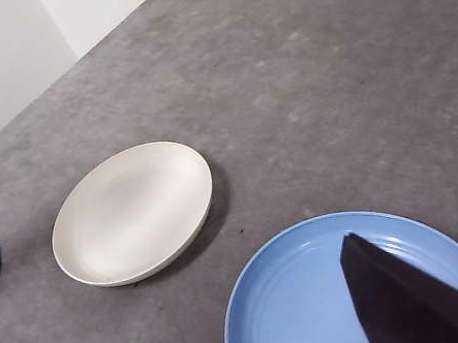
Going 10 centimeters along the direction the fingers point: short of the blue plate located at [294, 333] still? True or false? true
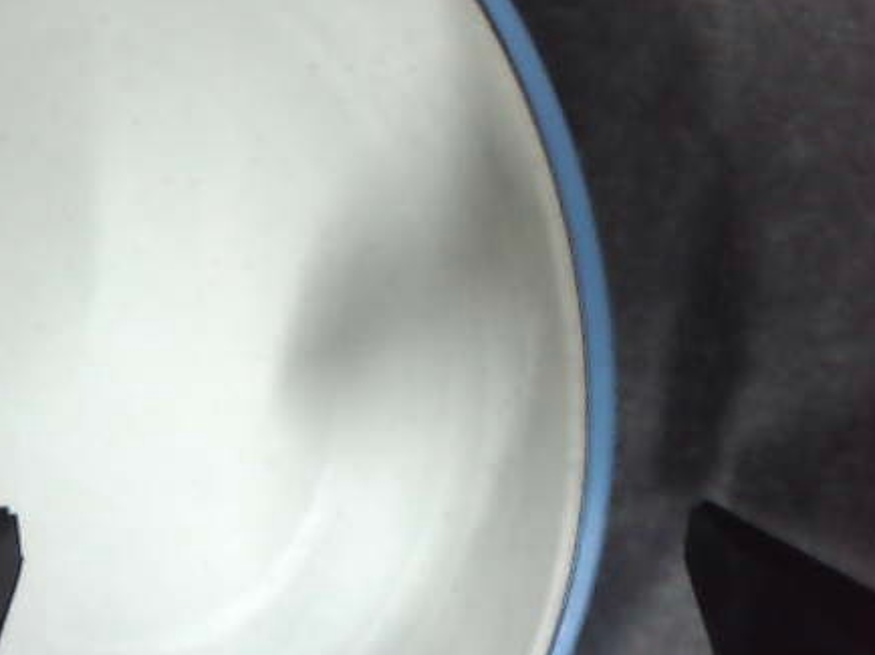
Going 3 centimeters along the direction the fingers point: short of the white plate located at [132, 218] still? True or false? true
